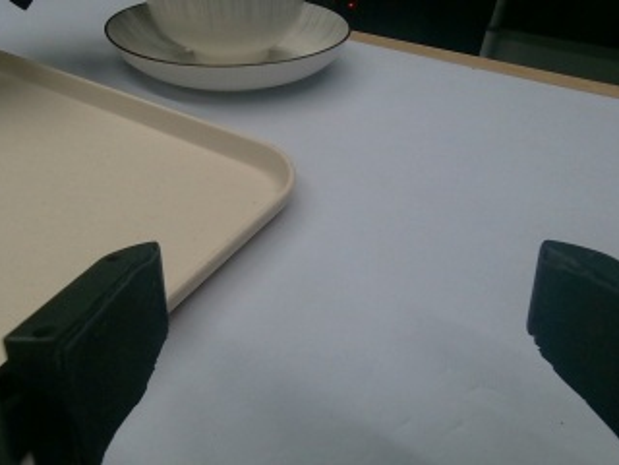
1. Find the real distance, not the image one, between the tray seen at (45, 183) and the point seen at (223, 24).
0.153 m
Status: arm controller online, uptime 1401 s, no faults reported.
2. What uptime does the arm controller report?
The arm controller reports an uptime of 1401 s.
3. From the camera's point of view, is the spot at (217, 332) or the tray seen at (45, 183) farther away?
the tray seen at (45, 183)
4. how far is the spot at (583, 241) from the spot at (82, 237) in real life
0.219 m
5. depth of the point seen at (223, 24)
0.276 m
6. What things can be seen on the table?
A tray, a saucer and a cup or bowl
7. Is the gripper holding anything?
No, the gripper is open and there is nothing between its fingers.
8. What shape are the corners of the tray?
Rounded
